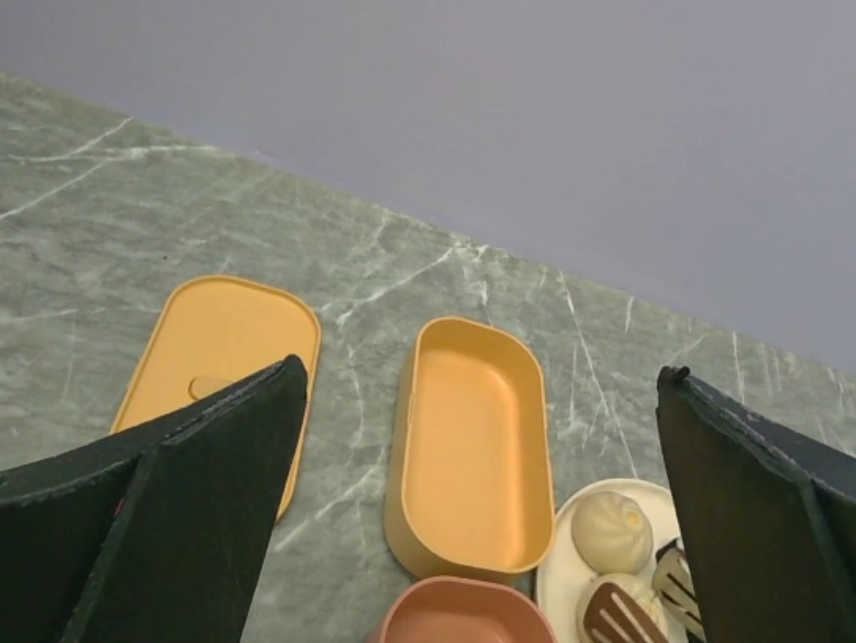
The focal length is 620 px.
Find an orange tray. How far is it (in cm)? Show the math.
Location: (223, 327)
Edges: (141, 357), (319, 327)
Size in pixels = √((319 - 141)² + (357 - 327)²) = 181 px
Real size ≈ 11.7 cm
Depth = focal length × real size / size in pixels = 620 × 11.7 / 181 = 40.1 cm
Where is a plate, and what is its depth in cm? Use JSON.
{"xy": [563, 575], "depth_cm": 40.7}
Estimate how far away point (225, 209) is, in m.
0.498
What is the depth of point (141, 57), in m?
0.491
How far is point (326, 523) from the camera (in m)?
0.368
